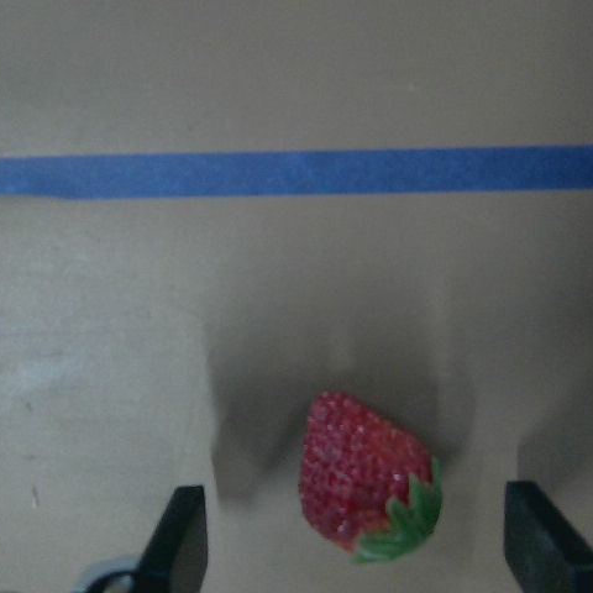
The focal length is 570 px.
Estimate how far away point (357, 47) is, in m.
0.126
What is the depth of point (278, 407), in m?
0.149
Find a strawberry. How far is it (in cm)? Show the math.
Position in the image: (370, 478)
Edges: (303, 445), (433, 530)
Apparent size = √((433 − 303)² + (530 − 445)²) = 155 px
Physical size ≈ 3.5 cm
Depth = focal length × physical size ÷ apparent size = 570 × 3.5 ÷ 155 = 12.9 cm
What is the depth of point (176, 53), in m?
0.126
